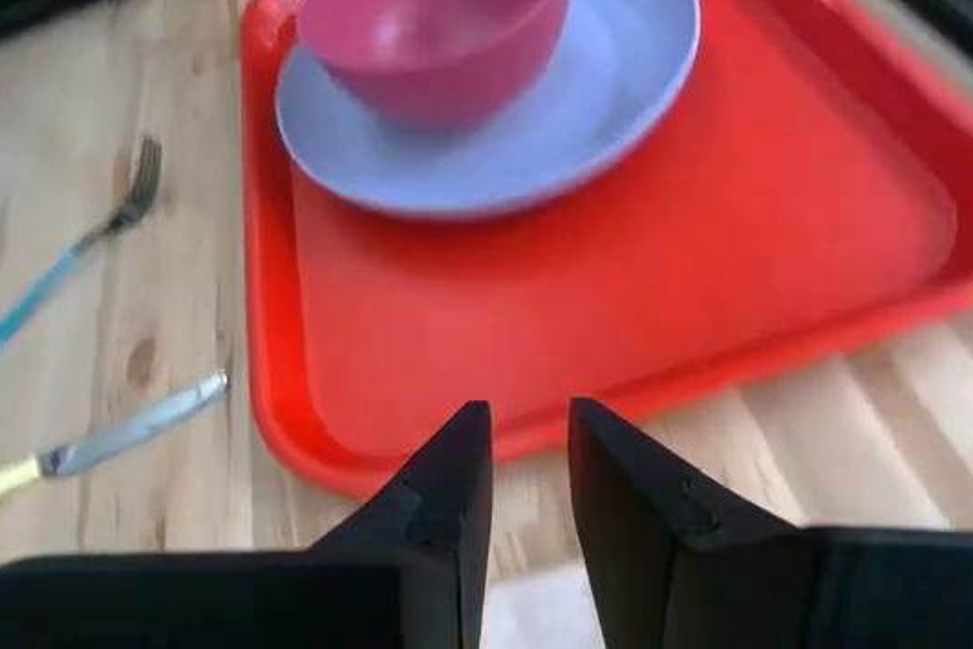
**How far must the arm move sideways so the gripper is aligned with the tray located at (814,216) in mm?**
That's 154 millimeters right.

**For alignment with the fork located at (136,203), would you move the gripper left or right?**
I'd say left.

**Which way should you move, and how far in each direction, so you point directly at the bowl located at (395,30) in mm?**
Adjust 57 millimeters left and 96 millimeters up.

